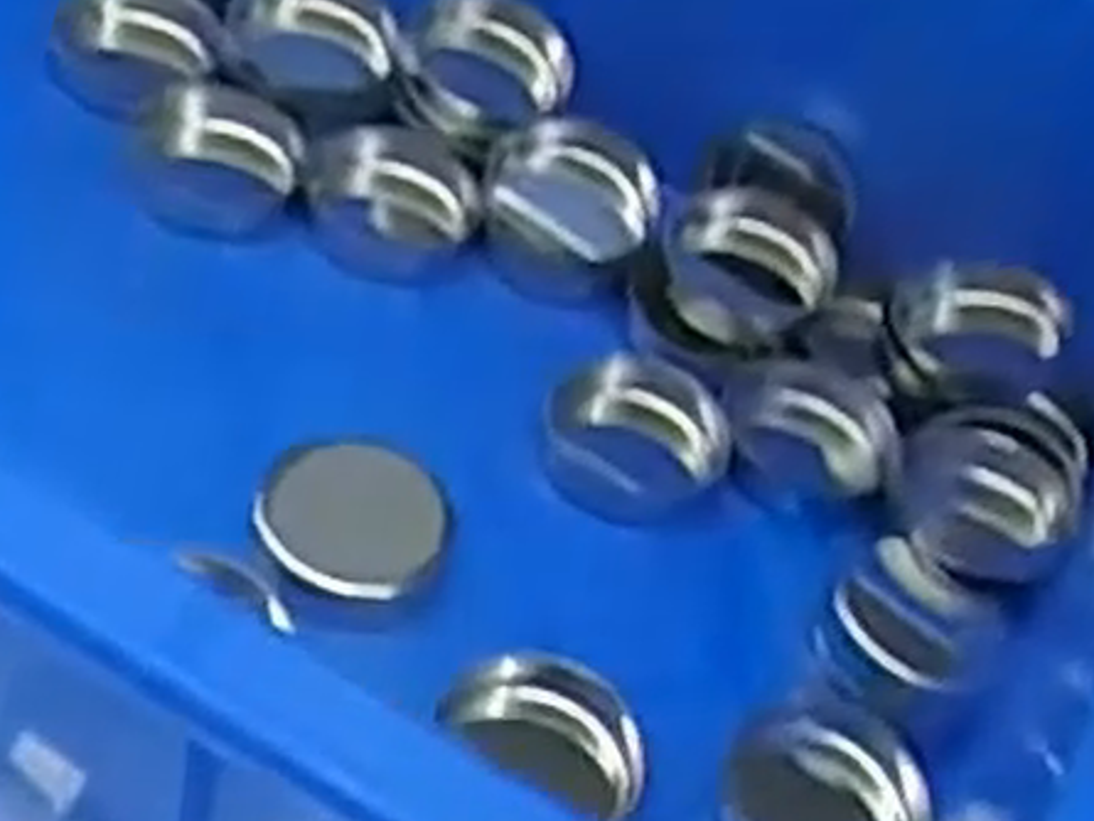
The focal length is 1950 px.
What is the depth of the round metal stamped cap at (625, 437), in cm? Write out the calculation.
Opposite edges: (543, 437), (730, 437)
True size ~ 3.1 cm
Size in pixels = 730 - 543 = 187 px
Distance = focal length * true size / size in pixels = 1950 * 3.1 / 187 = 32.3 cm
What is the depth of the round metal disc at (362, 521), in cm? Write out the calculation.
Opposite edges: (250, 519), (451, 519)
True size ~ 3.0 cm
Size in pixels = 451 - 250 = 201 px
Distance = focal length * true size / size in pixels = 1950 * 3.0 / 201 = 29.1 cm
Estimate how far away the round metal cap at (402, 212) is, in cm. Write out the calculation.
Opposite edges: (306, 203), (477, 203)
True size ~ 3.0 cm
Size in pixels = 477 - 306 = 171 px
Distance = focal length * true size / size in pixels = 1950 * 3.0 / 171 = 34.2 cm
